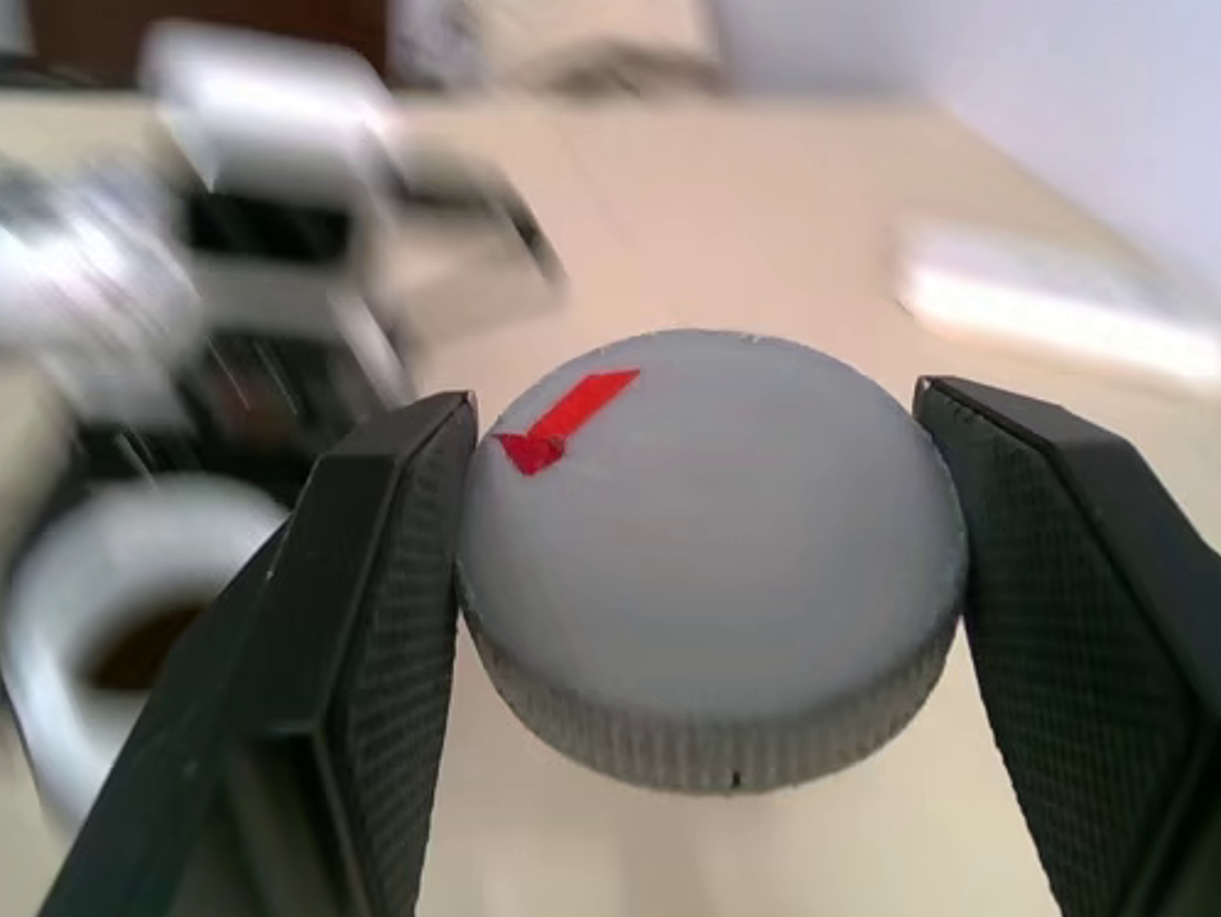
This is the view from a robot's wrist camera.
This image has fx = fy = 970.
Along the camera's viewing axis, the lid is 85 mm out.
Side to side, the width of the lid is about 44 mm.
